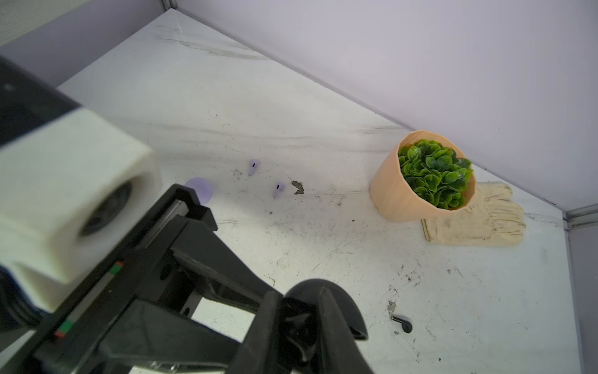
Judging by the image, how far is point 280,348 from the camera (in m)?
0.095

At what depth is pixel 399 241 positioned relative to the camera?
16.08 inches

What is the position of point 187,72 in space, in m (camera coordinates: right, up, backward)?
(-0.253, 0.239, -0.495)

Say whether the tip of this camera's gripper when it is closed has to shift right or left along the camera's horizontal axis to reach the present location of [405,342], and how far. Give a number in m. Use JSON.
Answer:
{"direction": "right", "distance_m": 0.181}

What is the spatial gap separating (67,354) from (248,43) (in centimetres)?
65.2

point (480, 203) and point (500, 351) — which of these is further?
point (480, 203)

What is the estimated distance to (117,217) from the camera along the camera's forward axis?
0.065 m

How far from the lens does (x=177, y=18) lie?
1.850ft

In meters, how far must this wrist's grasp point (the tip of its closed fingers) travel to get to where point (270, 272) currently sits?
0.276

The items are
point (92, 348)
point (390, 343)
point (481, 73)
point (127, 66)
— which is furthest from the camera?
point (127, 66)

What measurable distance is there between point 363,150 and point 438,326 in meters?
0.335

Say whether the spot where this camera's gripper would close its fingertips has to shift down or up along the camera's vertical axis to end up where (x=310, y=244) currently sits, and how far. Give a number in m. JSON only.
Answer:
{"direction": "down", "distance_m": 0.058}

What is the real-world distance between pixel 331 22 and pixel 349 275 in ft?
1.582

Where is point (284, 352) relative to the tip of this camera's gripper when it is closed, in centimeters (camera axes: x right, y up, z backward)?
(-0.4, -2.2, -0.1)

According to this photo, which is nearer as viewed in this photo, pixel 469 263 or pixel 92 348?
pixel 92 348

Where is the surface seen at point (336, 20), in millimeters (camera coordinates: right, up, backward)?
(88, 318, -445)

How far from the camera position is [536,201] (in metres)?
0.501

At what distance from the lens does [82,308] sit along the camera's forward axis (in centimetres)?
8.9

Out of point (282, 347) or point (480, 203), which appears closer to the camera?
point (282, 347)

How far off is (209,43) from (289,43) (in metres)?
0.208

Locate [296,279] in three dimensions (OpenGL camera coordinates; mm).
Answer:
(3, -156, -353)

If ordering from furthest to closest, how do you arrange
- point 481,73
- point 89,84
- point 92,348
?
point 89,84, point 481,73, point 92,348

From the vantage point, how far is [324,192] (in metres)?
0.425

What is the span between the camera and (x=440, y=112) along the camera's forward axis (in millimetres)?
487

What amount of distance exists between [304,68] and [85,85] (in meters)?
0.493

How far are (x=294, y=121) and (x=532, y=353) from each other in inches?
23.36

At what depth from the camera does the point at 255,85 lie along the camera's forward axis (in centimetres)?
51.0
